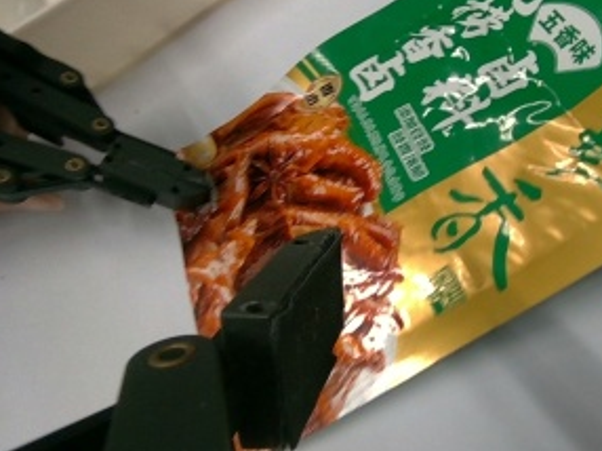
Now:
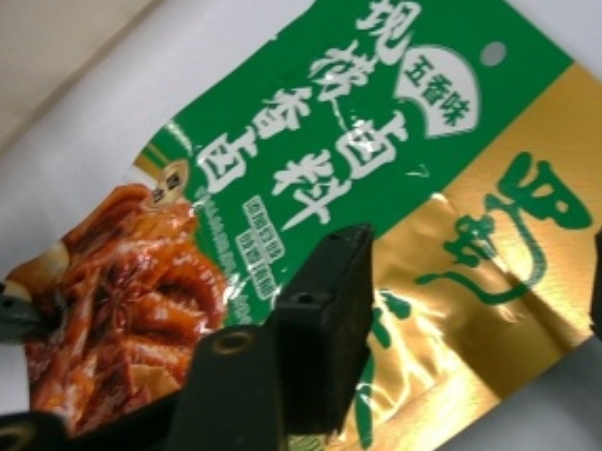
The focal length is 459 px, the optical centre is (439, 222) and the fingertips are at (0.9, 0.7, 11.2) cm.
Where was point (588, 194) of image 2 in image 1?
out of view
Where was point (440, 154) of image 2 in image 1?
[568, 84]
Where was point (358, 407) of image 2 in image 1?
[497, 259]
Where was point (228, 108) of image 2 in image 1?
[376, 37]
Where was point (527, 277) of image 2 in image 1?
out of view
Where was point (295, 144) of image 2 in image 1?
[440, 68]
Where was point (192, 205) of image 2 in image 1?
[345, 109]
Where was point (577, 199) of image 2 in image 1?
out of view
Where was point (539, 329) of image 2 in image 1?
out of view
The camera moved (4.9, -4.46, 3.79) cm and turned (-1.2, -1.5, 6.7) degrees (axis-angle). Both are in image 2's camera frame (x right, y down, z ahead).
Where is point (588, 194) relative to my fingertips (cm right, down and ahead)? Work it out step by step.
In image 1: out of view, so can't triangulate
Estimated depth ≈ 12.2 cm
Right of the camera = (x - centre x) * depth / focal length = (588 - 439) * 12.2 / 459 = 4.0 cm
Down from the camera = (y - centre y) * depth / focal length = (194 - 222) * 12.2 / 459 = -0.7 cm
Offset = (right, down, depth) - fingertips = (4.0, -0.7, 12.2) - (0.9, 0.7, 11.2) = (3.1, -1.4, 1.0) cm
Between the fingers? maybe
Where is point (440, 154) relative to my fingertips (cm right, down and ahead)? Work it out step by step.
In image 1: (568, 84)
Lens distortion: small
With the camera's turn undone = (568, 84) rotated by (1.2, 1.5, -6.7) degrees = (564, 57)
Shift in x = 564 - 440 = 124 px
Pixels from centre = 564 - 439 = 125 px
Depth = (focal length * move right - pixels from centre * move ahead) / shift = (459 * 4.9 - 125 * 3.79) / 124 = (2249.1 - 473.75) / 124 = 1775.35 / 124 = 14.3 cm
Right of the camera = (x - centre x) * depth / focal length = (440 - 439) * 14.3 / 459 = 0.0 cm
Down from the camera = (y - centre y) * depth / focal length = (154 - 222) * 14.3 / 459 = -2.1 cm
Offset = (right, down, depth) - fingertips = (0.0, -2.1, 14.3) - (0.9, 0.7, 11.2) = (-0.9, -2.8, 3.1) cm
Between the fingers? no
